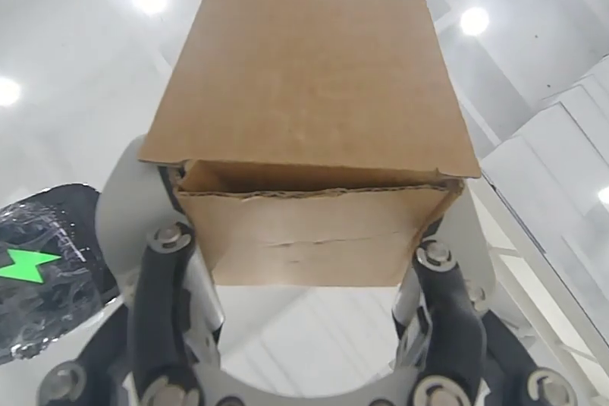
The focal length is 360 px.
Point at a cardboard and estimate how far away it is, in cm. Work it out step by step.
Location: (309, 123)
Edge pixels: (146, 137), (469, 140)
Apparent size = sqrt((469 - 146)^2 + (140 - 137)^2) = 323 px
Real size: about 8.2 cm
Distance from the camera = focal length * real size / apparent size = 360 * 8.2 / 323 = 9.1 cm
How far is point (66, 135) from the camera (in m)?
3.929
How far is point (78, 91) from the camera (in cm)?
400.5
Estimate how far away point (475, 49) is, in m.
4.296
